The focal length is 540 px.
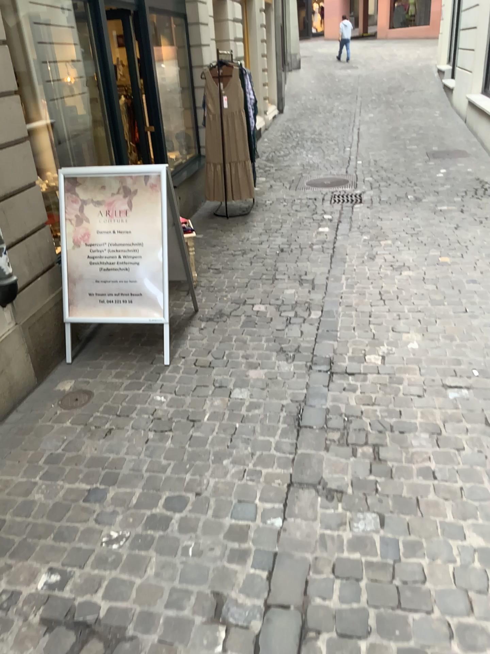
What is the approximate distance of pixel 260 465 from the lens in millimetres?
2350

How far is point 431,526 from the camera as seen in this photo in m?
1.98

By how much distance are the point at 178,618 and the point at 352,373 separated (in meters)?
1.66

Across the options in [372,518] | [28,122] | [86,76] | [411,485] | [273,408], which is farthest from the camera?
[86,76]

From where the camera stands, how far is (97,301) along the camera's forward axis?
3.26 m

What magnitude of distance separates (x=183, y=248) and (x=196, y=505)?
6.98 ft

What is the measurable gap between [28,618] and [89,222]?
7.06 ft

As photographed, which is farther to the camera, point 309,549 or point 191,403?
point 191,403

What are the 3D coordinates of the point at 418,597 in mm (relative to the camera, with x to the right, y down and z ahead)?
(552, 877, 1713)

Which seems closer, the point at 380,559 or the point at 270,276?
the point at 380,559

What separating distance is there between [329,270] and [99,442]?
2526mm

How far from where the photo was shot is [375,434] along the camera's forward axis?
2498 millimetres

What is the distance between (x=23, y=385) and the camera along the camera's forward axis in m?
2.96

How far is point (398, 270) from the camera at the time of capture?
435 cm

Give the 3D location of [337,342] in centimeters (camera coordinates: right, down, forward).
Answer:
(58, 14, 336)

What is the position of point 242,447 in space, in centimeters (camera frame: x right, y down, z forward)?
(-1, 58, 247)

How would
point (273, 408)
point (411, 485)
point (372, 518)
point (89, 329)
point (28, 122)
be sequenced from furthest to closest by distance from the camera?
point (89, 329)
point (28, 122)
point (273, 408)
point (411, 485)
point (372, 518)

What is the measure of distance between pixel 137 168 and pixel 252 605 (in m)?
2.43

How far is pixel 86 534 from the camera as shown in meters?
2.04

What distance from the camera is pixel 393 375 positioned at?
296cm

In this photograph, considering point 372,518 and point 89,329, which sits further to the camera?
point 89,329

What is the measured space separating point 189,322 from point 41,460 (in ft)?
5.01

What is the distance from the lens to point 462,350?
3168mm
